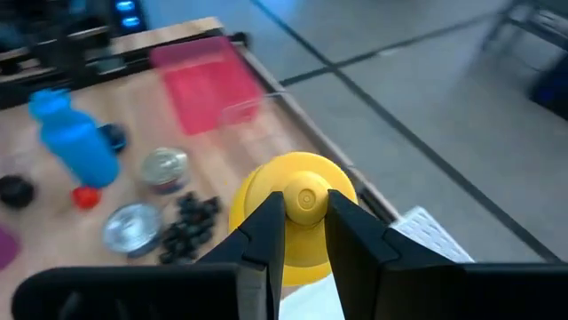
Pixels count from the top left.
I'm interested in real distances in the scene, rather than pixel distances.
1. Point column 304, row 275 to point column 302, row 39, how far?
2.67 m.
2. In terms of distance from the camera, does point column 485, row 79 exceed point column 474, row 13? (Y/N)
N.
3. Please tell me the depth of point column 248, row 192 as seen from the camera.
0.12 m.
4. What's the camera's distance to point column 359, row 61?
2.39 m.
